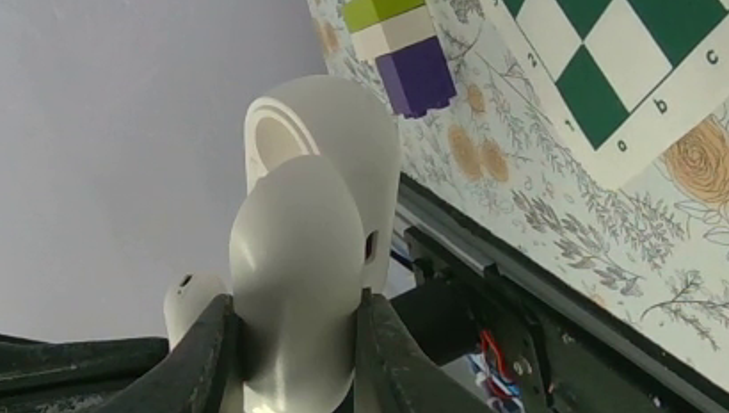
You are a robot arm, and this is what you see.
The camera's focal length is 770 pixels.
Operator: What's the distance between point (x=589, y=113) and point (x=491, y=170)? Measure in cm.
Robot: 13.2
Operator: Which is the far one, point (x=308, y=232) or point (x=578, y=136)?
Robot: point (x=578, y=136)
Operator: Is it the case that point (x=589, y=113) is closer to the camera than point (x=308, y=390)?
Robot: nope
